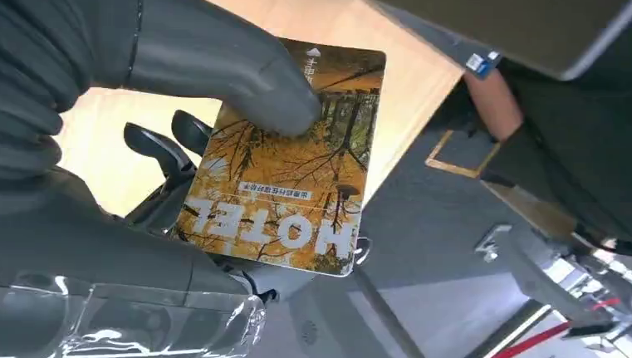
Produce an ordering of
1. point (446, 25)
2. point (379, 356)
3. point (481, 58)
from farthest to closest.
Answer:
1. point (379, 356)
2. point (481, 58)
3. point (446, 25)

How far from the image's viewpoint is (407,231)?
2.59 m

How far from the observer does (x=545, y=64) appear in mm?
147

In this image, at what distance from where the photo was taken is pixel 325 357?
1351 millimetres

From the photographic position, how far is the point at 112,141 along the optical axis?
31.7cm

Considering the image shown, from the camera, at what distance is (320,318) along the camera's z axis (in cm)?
141.7

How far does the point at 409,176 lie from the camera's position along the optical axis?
2.16m

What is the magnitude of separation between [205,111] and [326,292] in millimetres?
1325

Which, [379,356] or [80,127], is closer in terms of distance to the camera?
[80,127]

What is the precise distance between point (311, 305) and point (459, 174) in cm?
148.1

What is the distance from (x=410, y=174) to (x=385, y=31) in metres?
1.82

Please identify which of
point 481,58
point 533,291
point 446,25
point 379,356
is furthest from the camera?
point 533,291

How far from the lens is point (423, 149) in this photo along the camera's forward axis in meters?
2.05

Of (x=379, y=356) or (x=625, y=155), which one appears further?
(x=379, y=356)

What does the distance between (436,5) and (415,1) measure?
0.098 feet

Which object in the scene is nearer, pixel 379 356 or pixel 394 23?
pixel 394 23

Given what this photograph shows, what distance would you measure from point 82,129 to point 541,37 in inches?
12.81

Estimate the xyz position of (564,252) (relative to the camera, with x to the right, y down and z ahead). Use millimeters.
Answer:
(1193, 352, 1738)

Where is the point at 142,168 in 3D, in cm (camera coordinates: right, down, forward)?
(-17.1, -1.1, 34.8)

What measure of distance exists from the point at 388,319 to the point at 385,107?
5.749 feet

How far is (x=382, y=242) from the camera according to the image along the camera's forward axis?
8.202 ft

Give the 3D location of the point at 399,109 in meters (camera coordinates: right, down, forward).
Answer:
(0.111, -0.093, 0.483)

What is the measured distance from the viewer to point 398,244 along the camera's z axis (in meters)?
2.65
